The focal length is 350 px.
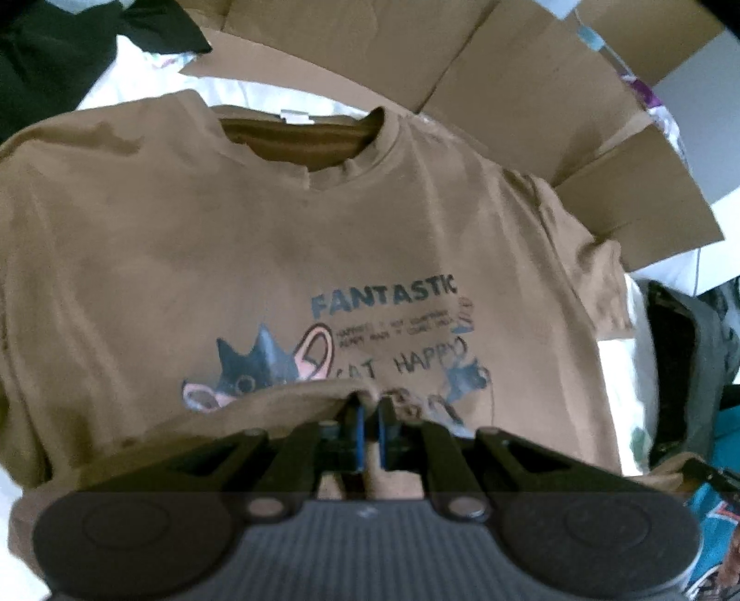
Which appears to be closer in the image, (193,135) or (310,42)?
(193,135)

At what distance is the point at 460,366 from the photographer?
0.228 metres

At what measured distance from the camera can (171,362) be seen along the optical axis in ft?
0.516

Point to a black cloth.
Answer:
[69,52]

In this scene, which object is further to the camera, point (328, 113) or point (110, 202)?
point (328, 113)

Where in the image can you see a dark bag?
(685, 359)

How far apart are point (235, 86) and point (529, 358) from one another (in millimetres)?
373

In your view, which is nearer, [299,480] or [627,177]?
[299,480]

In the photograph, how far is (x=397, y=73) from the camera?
368mm

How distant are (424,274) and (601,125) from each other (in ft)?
1.181

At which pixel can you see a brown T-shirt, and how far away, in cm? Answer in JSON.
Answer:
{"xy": [258, 241], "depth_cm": 19.9}

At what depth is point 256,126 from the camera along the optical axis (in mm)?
220

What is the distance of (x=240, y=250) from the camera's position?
0.631 ft

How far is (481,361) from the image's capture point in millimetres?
241

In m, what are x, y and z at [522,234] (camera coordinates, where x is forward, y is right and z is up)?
(0.332, 0.162, 0.092)

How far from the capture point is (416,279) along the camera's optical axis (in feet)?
0.778

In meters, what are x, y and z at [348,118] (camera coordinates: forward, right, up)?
(0.279, -0.018, 0.186)

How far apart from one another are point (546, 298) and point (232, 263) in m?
0.285

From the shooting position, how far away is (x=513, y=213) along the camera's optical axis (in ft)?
1.106

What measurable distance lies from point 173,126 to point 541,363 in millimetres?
359
